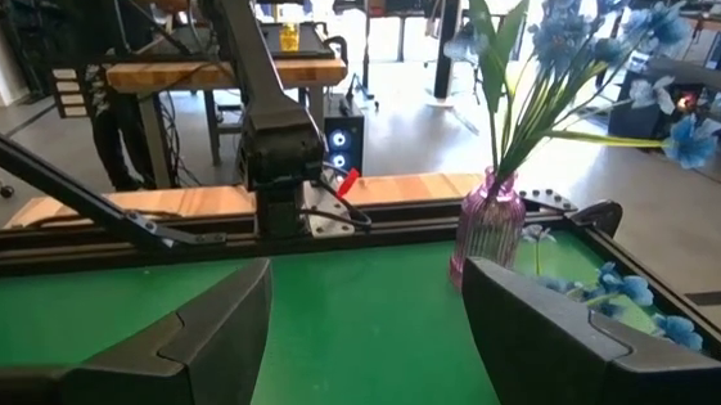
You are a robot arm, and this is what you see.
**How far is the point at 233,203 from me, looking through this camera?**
about 57.0 cm

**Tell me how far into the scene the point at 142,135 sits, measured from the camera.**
about 146.8 cm

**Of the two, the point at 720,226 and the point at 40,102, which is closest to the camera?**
the point at 720,226

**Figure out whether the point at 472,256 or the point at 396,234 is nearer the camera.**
the point at 472,256

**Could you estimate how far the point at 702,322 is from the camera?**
about 38.9 cm

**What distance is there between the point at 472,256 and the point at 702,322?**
about 20.7 cm

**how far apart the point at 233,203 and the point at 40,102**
about 410.8 cm

